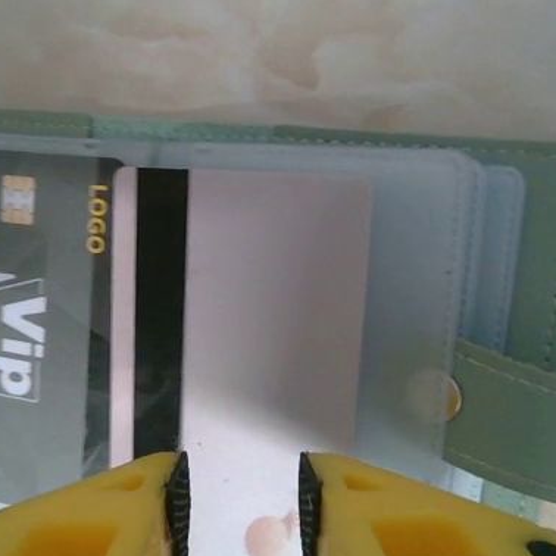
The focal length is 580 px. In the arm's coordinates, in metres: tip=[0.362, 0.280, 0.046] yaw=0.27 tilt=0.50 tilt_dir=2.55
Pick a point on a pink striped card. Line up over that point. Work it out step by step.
Pink striped card: pixel (271, 316)
Where the gripper would land: (280, 433)
Error right in the image ≈ -0.002 m
Error up in the image ≈ 0.023 m
Image right, in the arm's axes = (cos(yaw), sin(yaw)) = (cos(0.27), sin(0.27)) = (0.964, 0.267)
Image up, in the arm's axes = (-sin(yaw), cos(yaw)) = (-0.267, 0.964)
Move = error right · image right + error up · image up = -0.002 · (0.964, 0.267) + 0.023 · (-0.267, 0.964) = (-0.008, 0.022) m
Goal = tip + move = (0.362, 0.280) + (-0.008, 0.022) = (0.354, 0.302) m
Distance to move = √((-0.008)² + 0.022²) = 0.023 m
Lined up already (within 0.02 m)? 0.023 ≥ 0.02, so no
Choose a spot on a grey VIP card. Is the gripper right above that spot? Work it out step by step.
Grey VIP card: pixel (8, 330)
Where the gripper would land: (280, 433)
Error right in the image ≈ -0.066 m
Error up in the image ≈ 0.016 m
Image right, in the arm's axes = (cos(yaw), sin(yaw)) = (cos(0.27), sin(0.27)) = (0.964, 0.267)
Image up, in the arm's axes = (-sin(yaw), cos(yaw)) = (-0.267, 0.964)
Move = error right · image right + error up · image up = -0.066 · (0.964, 0.267) + 0.016 · (-0.267, 0.964) = (-0.068, -0.002) m
Goal = tip + move = (0.362, 0.280) + (-0.068, -0.002) = (0.294, 0.278) m
Distance to move = √((-0.068)² + (-0.002)²) = 0.068 m
Lined up (within 0.02 m)? 0.068 ≥ 0.02, so no
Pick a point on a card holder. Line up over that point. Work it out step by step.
Card holder: pixel (536, 241)
Where the gripper would land: (280, 433)
Error right in the image ≈ 0.046 m
Error up in the image ≈ 0.037 m
Image right, in the arm's axes = (cos(yaw), sin(yaw)) = (cos(0.27), sin(0.27)) = (0.964, 0.267)
Image up, in the arm's axes = (-sin(yaw), cos(yaw)) = (-0.267, 0.964)
Move = error right · image right + error up · image up = 0.046 · (0.964, 0.267) + 0.037 · (-0.267, 0.964) = (0.034, 0.048) m
Goal = tip + move = (0.362, 0.280) + (0.034, 0.048) = (0.396, 0.328) m
Distance to move = √(0.034² + 0.048²) = 0.059 m
Lined up already (within 0.02 m)? 0.059 ≥ 0.02, so no
